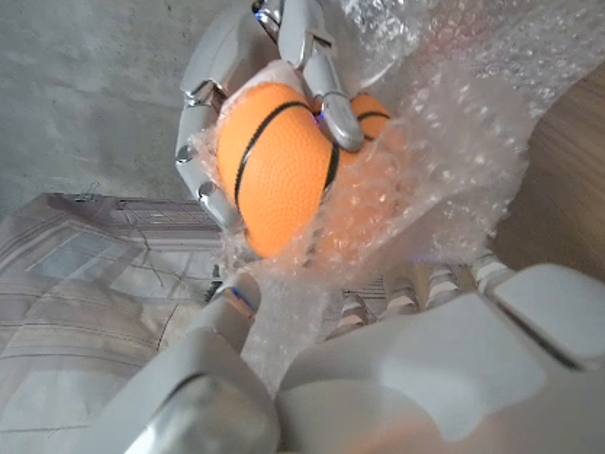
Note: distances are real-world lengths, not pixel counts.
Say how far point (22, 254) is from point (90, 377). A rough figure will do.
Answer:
34 centimeters
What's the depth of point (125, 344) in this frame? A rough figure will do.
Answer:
57 centimeters
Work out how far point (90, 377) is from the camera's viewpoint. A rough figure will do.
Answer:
51 centimeters
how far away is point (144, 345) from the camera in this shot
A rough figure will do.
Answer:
58 centimeters
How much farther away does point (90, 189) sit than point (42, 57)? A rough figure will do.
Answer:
21 centimeters
